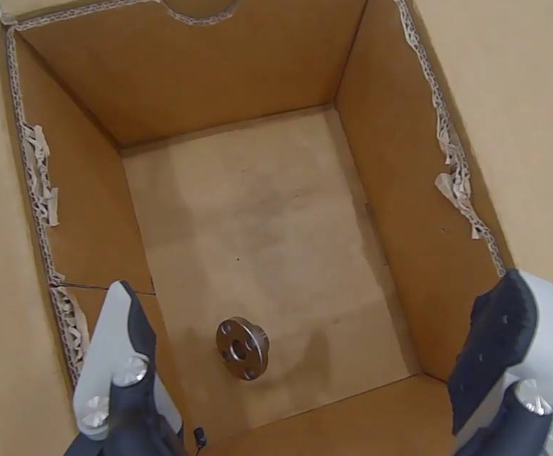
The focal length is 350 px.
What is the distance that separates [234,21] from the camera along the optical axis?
0.783ft

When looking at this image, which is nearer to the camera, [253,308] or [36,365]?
[36,365]

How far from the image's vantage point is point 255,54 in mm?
272

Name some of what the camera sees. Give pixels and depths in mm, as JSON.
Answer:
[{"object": "flange", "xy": [241, 349], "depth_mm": 291}]

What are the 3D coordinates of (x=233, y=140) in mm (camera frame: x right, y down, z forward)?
(-44, -84, 351)

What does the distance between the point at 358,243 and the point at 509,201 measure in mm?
166

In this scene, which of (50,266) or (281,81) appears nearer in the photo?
(50,266)

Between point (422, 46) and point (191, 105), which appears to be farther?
point (191, 105)

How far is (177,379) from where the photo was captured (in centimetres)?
29.9

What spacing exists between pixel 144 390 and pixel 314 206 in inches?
10.80

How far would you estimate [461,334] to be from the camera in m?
0.23

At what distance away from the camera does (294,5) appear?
236 mm

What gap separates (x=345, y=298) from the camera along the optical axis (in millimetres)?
322

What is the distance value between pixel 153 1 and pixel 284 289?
23.2cm

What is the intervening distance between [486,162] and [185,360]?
286 mm

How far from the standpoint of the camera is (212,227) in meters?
0.34

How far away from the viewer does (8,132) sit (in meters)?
0.18

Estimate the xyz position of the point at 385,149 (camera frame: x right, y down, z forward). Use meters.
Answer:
(0.087, -0.063, 0.280)
